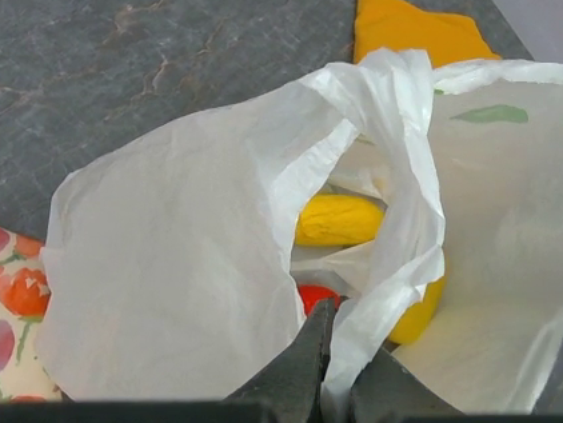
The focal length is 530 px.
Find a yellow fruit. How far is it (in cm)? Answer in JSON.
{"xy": [332, 220], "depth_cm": 48.0}
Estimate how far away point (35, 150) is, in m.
0.43
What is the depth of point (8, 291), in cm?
36.8
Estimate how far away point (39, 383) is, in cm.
35.6
